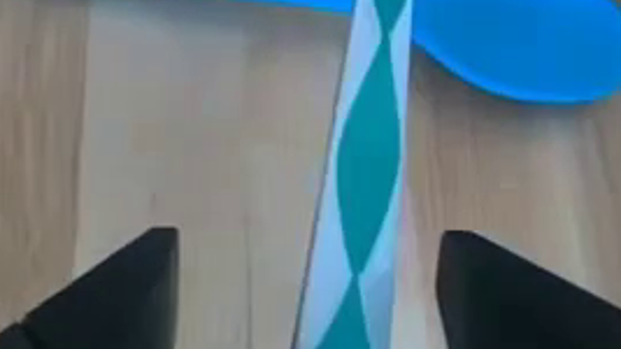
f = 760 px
1. Work out how far the spot at pixel (x=282, y=303) is from the camera's viewpoint. Tell me briefly.
Close to 19.1 centimetres.
2. Tell me the distance from the camera to the spot at pixel (x=150, y=303). Tell me briefly.
Somewhere near 8.4 centimetres.
3. Please report the distance between the lens and the spot at pixel (x=115, y=140). Tell me briefly.
I'd say 19.7 centimetres.
4. Depth of the spot at pixel (x=340, y=1) from the viewer? Tell me briefly.
Close to 20.8 centimetres.
5. How far does the camera sit from the spot at pixel (x=547, y=343)? Tell me briefly.
7.8 centimetres from the camera.
6. Depth estimate for the spot at pixel (x=184, y=340), please. Tell me briefly.
Maybe 18.4 centimetres.
7. What's the camera depth reading for the spot at pixel (x=619, y=173)? Tell me briefly.
Estimated at 21.7 centimetres.
